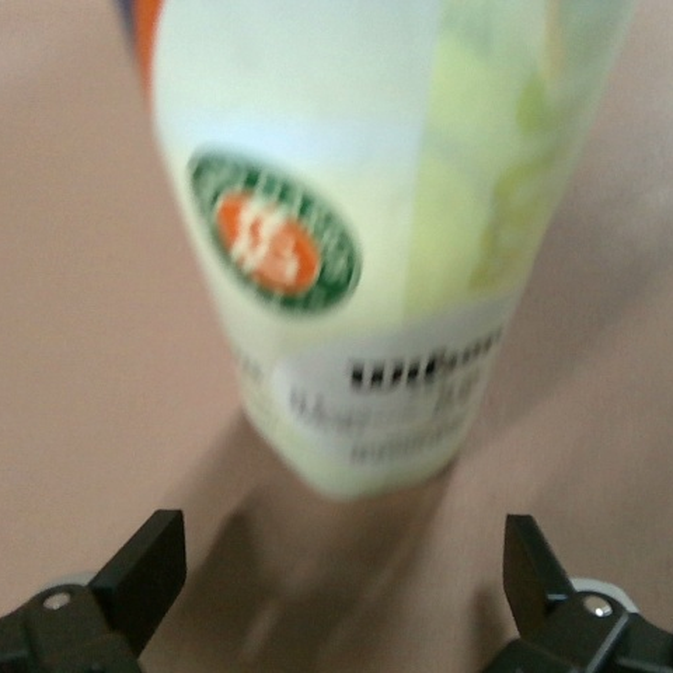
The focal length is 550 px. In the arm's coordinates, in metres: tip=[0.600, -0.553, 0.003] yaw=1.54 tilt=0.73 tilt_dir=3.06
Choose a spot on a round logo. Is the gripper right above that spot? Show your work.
Round logo: pixel (283, 244)
Going straight down, the gripper lands at: (346, 550)
Offset right in the picture ≈ -0.007 m
Offset up in the picture ≈ 0.011 m
Picture right, in the arm's axes = (cos(yaw), sin(yaw)) = (cos(1.54), sin(1.54)) = (0.031, 1.000)
Picture up, in the arm's axes = (-sin(yaw), cos(yaw)) = (-1.000, 0.031)
Move = offset right × picture right + offset up × picture up = -0.007 × (0.031, 1.000) + 0.011 × (-1.000, 0.031) = (-0.011, -0.007) m
New position = tip + move = (0.600, -0.553) + (-0.011, -0.007) = (0.589, -0.560) m
Distance to move = √((-0.011)² + (-0.007)²) = 0.013 m
Lined up (within 0.02 m)? 0.013 < 0.02, so yes
